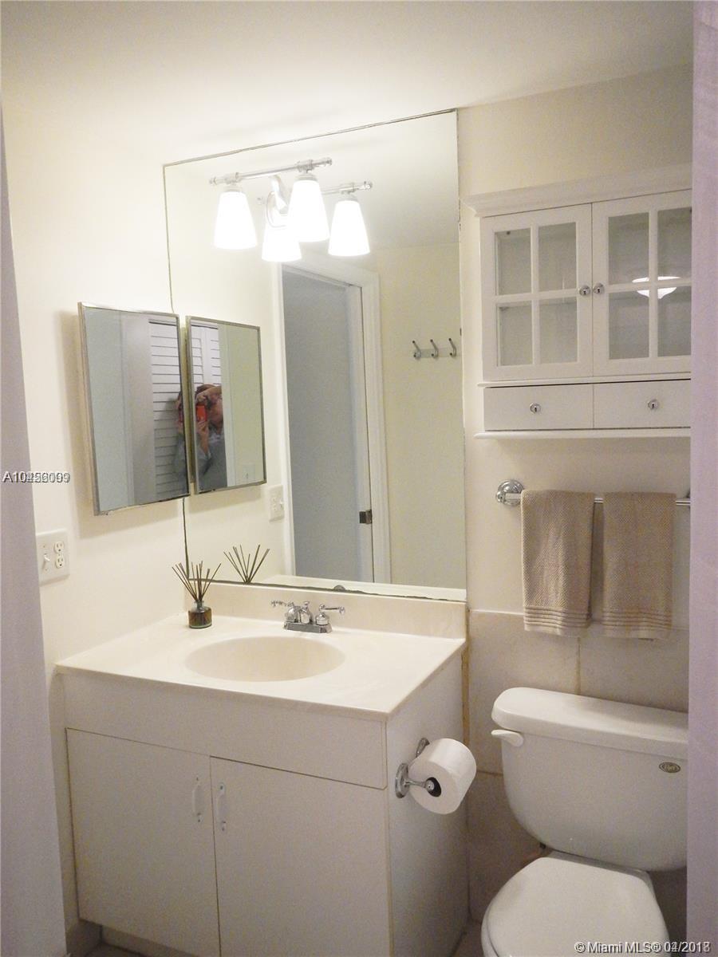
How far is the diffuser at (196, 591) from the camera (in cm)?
232.5
